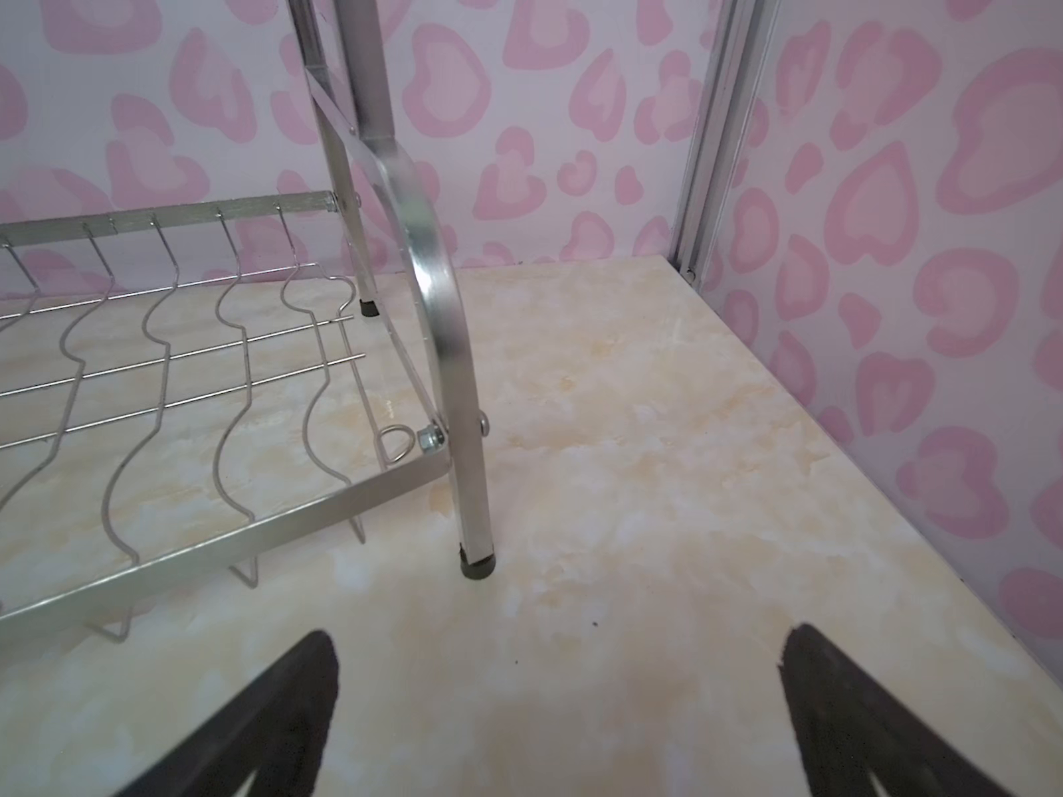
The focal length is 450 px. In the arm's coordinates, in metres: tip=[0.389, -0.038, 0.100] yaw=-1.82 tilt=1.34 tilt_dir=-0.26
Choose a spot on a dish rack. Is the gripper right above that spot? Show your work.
Dish rack: at (97, 374)
Where the gripper would land: (542, 776)
Gap right in the picture ≈ -0.285 m
Gap up in the picture ≈ 0.190 m
Picture right, in the arm's axes = (cos(yaw), sin(yaw)) = (cos(-1.82), sin(-1.82)) = (-0.247, -0.969)
Picture up, in the arm's axes = (-sin(yaw), cos(yaw)) = (0.969, -0.247)
Move = gap right × picture right + gap up × picture up = -0.285 × (-0.247, -0.969) + 0.190 × (0.969, -0.247) = (0.255, 0.229) m
New position = tip + move = (0.389, -0.038) + (0.255, 0.229) = (0.644, 0.191) m
Length of the move = √(0.255² + 0.229²) = 0.343 m
Lined up (within 0.02 m)? 0.343 ≥ 0.02, so no
